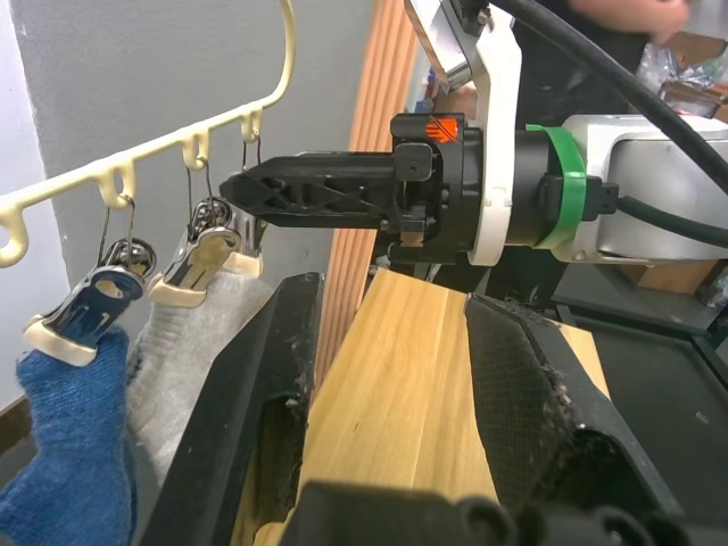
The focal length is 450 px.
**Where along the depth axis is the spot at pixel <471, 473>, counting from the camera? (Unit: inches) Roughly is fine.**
Around 14 in.

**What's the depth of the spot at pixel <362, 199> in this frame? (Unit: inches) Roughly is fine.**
That's 6 in.

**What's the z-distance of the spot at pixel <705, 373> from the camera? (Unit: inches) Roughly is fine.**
The depth is 38 in.

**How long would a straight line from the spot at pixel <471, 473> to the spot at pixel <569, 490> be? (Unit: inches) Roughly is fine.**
roughly 13 in

